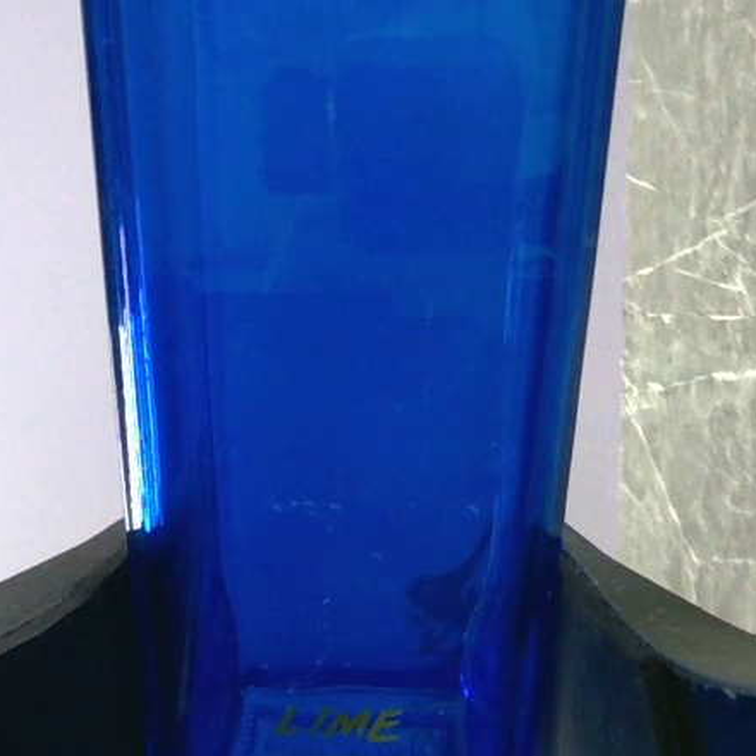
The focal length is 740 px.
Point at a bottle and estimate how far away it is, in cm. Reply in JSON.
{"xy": [347, 145], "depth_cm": 9.5}
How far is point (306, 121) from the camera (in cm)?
9.4
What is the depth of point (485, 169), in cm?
9.6
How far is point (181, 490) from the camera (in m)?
0.106
